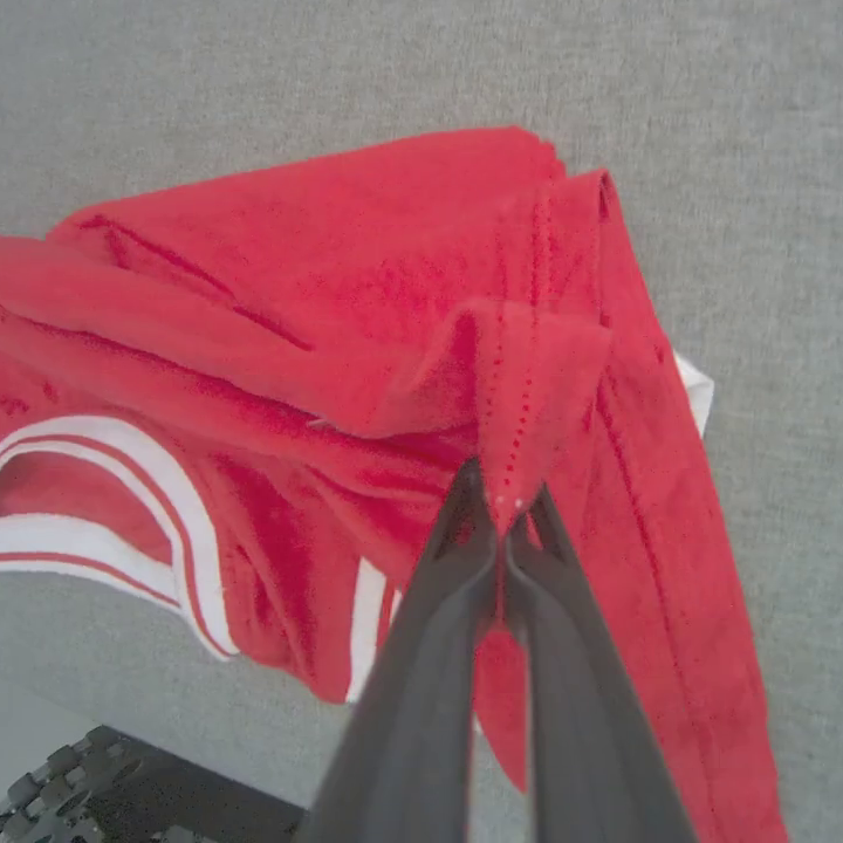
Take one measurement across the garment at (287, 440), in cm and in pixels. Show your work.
Real size ~ 17.4 cm
Edges: (209, 651), (399, 140)
Apparent size = sqrt((399 - 209)**2 + (651 - 140)**2) = 545 px
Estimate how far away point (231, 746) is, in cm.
19.6
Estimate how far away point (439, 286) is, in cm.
15.2
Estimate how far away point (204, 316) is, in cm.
16.6
